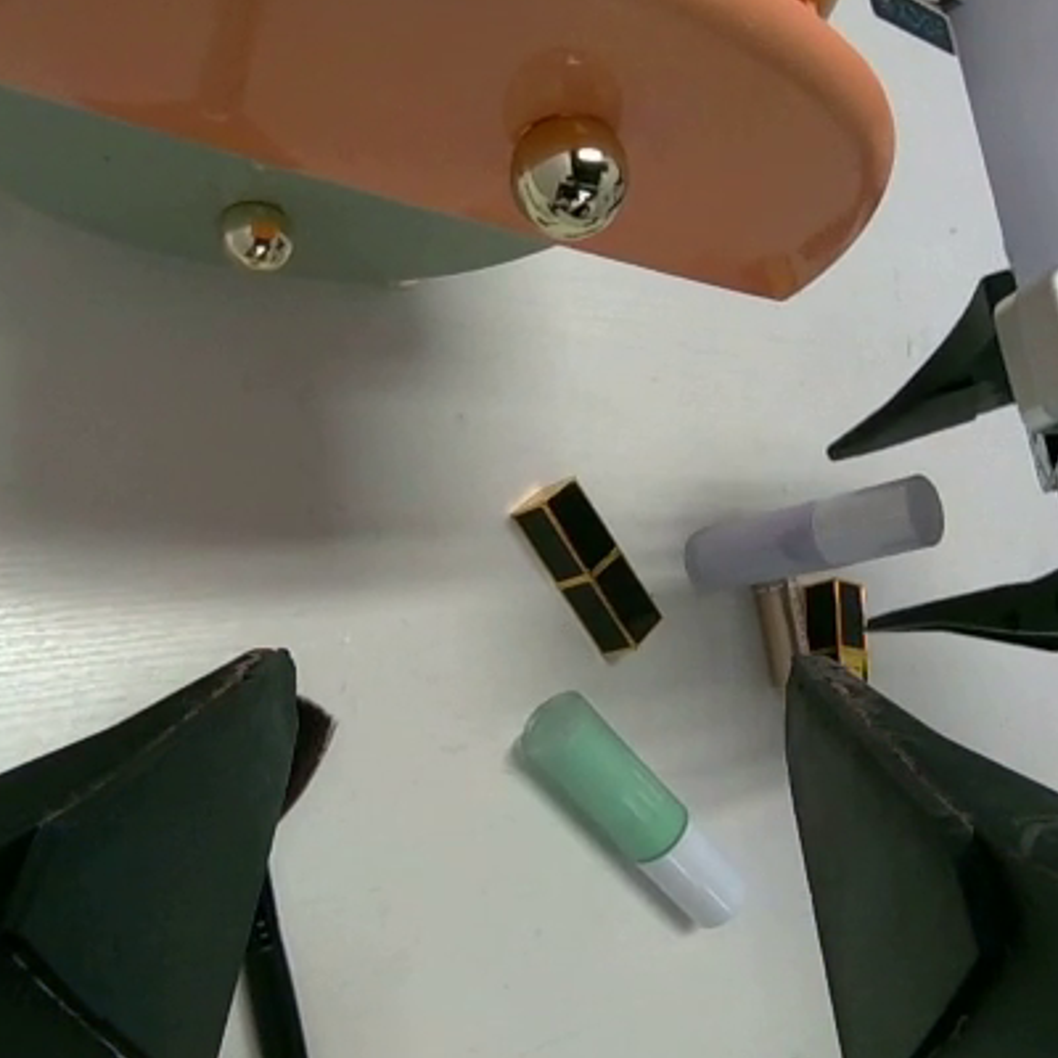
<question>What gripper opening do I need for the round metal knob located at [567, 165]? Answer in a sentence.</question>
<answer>The breadth of the round metal knob located at [567, 165] is about 21 millimeters.</answer>
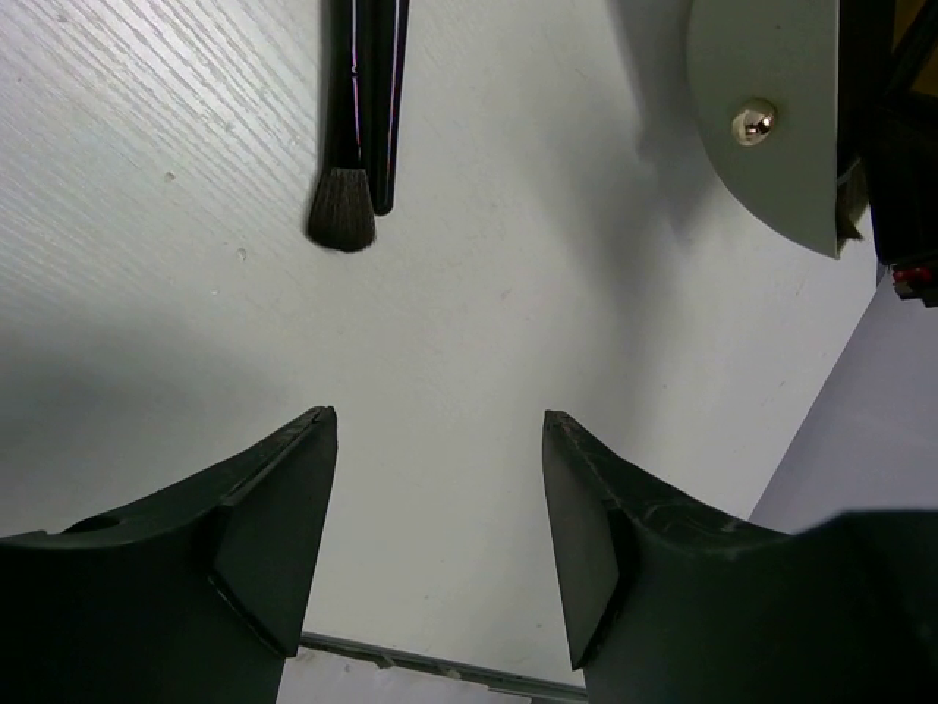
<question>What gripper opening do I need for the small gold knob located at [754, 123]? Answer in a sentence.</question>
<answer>The breadth of the small gold knob located at [754, 123] is about 20 millimeters.</answer>
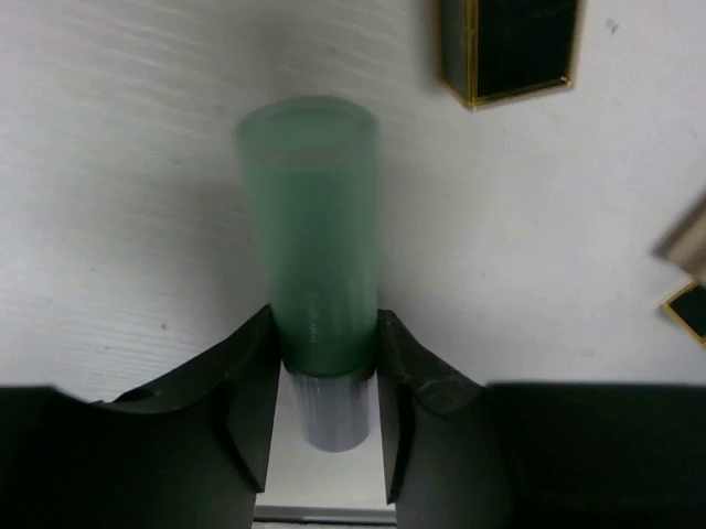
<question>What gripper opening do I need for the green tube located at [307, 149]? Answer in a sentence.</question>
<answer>The breadth of the green tube located at [307, 149] is about 31 millimeters.</answer>
